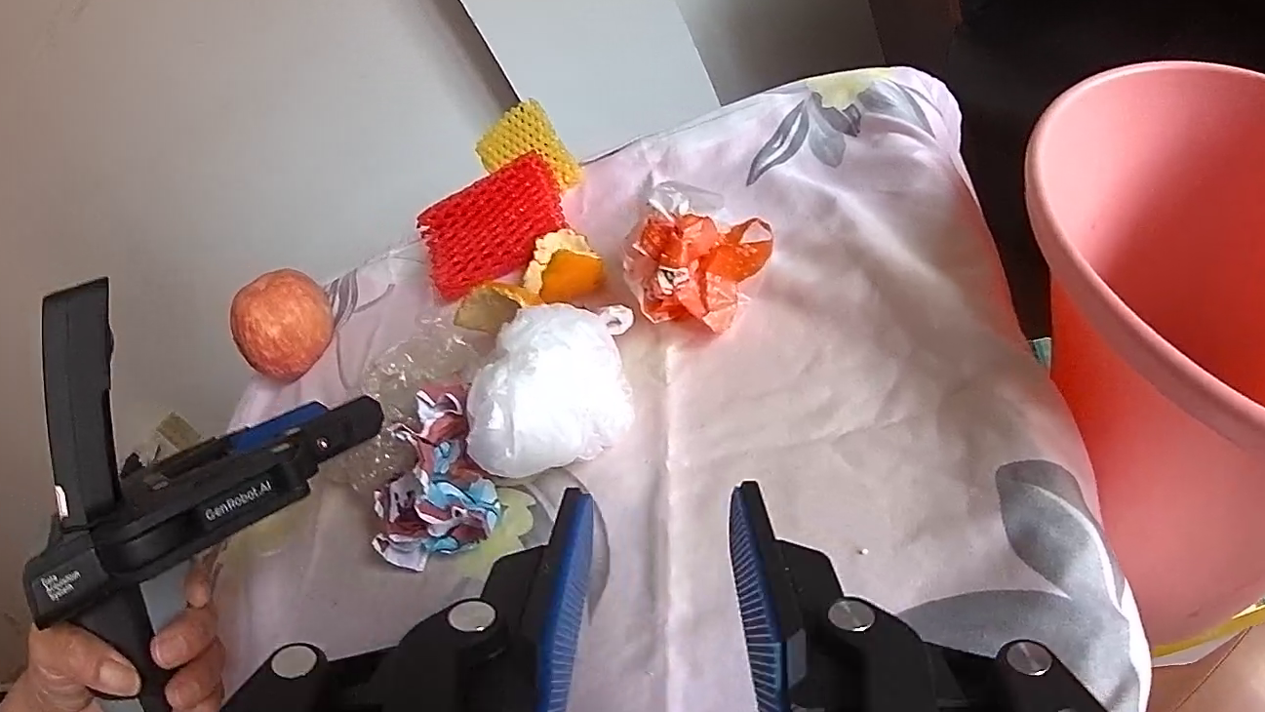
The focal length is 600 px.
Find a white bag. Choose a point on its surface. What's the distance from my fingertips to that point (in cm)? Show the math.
Where the fingertips would meet: pixel (664, 514), depth ≈ 12.9 cm
White bag: pixel (550, 399), depth ≈ 19.4 cm
Forward = object depth - fingertip depth = 19.4 - 12.9 = 6.5 cm
Right of the fingertips ≈ -3.7 cm
Down from the fingertips ≈ -2.0 cm
Straight-line distance = sqrt(forward^2 + right^2 + down^2) = sqrt(6.5^2 + (-3.7)^2 + (-2.0)^2) = 7.7 cm
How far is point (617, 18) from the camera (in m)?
0.77
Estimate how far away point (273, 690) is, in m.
0.06
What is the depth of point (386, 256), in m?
0.41
